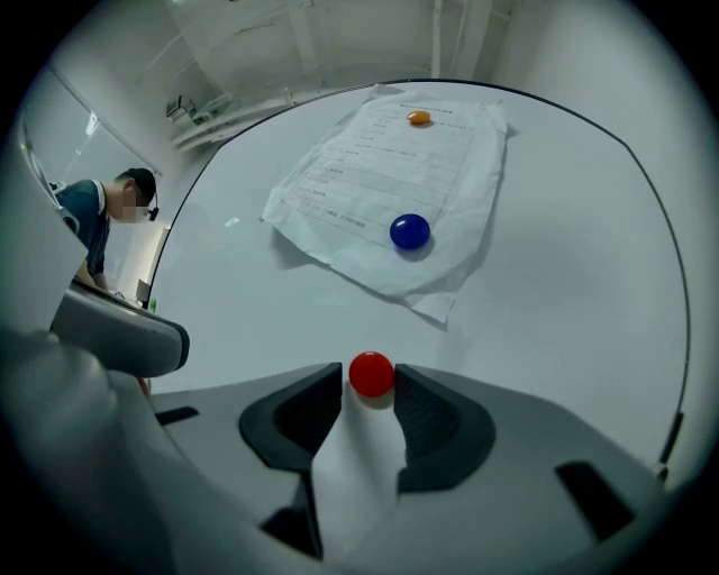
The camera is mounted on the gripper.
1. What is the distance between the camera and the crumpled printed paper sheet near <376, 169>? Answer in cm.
14.9
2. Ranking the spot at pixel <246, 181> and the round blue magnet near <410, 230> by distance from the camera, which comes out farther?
spot at pixel <246, 181>
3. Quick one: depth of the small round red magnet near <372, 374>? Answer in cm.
11.2
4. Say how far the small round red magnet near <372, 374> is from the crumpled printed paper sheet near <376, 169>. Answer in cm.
18.2
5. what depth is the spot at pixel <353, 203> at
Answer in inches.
5.7
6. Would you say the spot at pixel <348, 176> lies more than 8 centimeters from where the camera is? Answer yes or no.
yes
